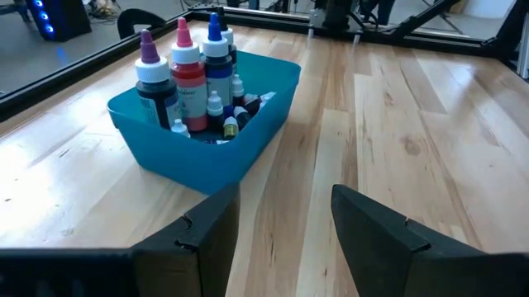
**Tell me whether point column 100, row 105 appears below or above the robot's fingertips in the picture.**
Point column 100, row 105 appears above the robot's fingertips in the picture.

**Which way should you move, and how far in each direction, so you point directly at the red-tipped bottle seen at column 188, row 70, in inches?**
3.5 in to the left and 1.6 in up, then it's aligned.

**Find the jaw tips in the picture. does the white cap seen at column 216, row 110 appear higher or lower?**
The white cap seen at column 216, row 110 is higher in the picture.

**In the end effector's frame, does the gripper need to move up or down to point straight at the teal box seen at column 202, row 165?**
In the gripper frame, pointing straight at the teal box seen at column 202, row 165 requires the gripper to move down.

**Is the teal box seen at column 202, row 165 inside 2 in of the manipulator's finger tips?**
No

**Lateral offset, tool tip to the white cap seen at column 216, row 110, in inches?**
2.6 in to the left.

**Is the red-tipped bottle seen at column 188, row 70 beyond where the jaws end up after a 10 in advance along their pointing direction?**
No

